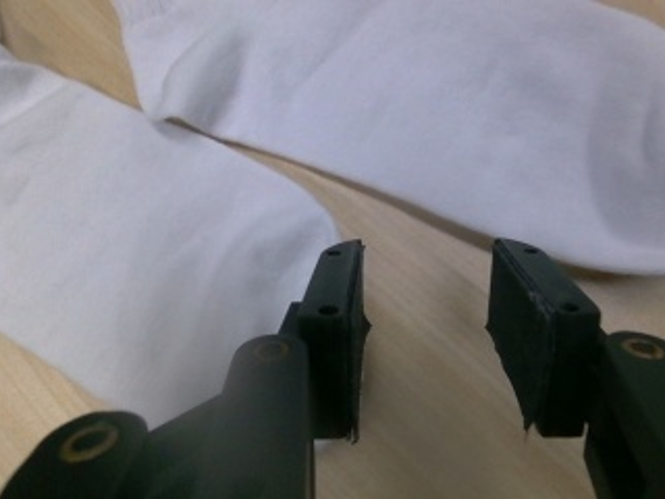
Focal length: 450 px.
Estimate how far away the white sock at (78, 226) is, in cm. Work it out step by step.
Actual span ≈ 8.1 cm
Endpoints: (13, 338), (144, 116)
Span in the image = sqrt((144 - 13)^2 + (338 - 116)^2) = 258 px
Distance from the camera = focal length * actual span / span in the image = 450 * 8.1 / 258 = 14.1 cm
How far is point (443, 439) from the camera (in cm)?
13.0
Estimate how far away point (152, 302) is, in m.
0.140
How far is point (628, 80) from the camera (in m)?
0.142
